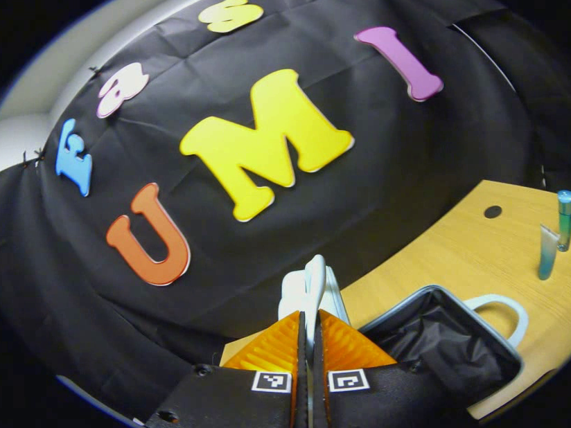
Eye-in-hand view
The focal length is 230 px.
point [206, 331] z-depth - 0.64m.
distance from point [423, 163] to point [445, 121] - 0.17m.
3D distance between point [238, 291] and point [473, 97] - 1.00m.
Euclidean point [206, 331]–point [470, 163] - 1.07m.
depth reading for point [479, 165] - 0.47m.
